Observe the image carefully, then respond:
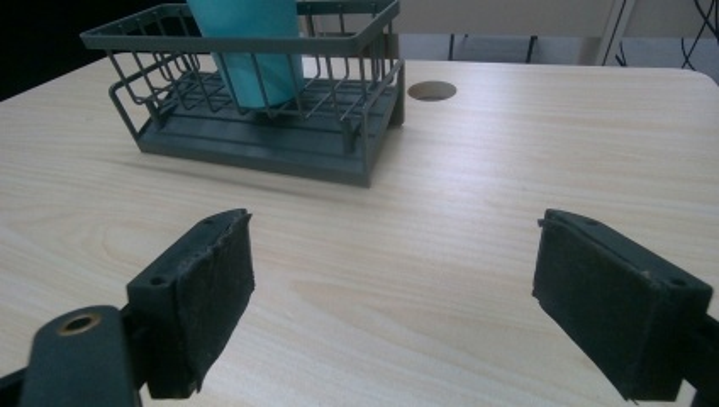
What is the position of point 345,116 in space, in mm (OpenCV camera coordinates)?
(-9, -60, 254)

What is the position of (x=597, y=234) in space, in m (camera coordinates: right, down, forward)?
(0.047, 0.006, 0.073)

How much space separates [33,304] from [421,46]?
7.492 feet

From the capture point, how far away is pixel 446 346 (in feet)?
0.57

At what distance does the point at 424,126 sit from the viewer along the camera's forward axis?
0.33 meters

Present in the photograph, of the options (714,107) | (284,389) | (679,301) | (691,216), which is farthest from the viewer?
(714,107)

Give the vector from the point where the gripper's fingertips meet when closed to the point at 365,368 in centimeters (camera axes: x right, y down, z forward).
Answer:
(-0.6, 7.0, 5.7)

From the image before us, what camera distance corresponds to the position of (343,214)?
25.0cm

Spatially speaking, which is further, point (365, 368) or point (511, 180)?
point (511, 180)

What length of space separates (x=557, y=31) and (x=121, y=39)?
1.51 metres

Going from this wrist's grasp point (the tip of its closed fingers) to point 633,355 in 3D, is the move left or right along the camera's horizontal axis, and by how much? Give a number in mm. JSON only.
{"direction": "right", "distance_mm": 40}

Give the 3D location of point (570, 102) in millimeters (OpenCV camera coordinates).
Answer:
(193, -91, 333)

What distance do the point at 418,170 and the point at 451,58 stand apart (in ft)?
6.55

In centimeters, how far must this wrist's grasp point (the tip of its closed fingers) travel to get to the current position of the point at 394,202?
14.2

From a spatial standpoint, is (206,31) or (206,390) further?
(206,31)

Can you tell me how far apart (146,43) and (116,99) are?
0.08 metres

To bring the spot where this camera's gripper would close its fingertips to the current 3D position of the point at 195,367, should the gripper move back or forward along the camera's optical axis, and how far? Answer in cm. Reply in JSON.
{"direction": "back", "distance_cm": 4.8}

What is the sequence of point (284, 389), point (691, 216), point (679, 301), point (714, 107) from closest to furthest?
point (679, 301) < point (284, 389) < point (691, 216) < point (714, 107)

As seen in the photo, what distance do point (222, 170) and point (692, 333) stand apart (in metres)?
0.30

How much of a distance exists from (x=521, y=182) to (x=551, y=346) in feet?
0.40

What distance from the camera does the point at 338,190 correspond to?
27.0cm

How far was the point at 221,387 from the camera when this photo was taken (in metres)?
0.17

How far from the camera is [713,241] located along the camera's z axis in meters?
0.20

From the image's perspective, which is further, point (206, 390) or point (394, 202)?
point (394, 202)

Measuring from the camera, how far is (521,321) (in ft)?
0.58

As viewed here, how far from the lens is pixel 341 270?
21.4 cm

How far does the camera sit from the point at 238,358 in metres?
0.18
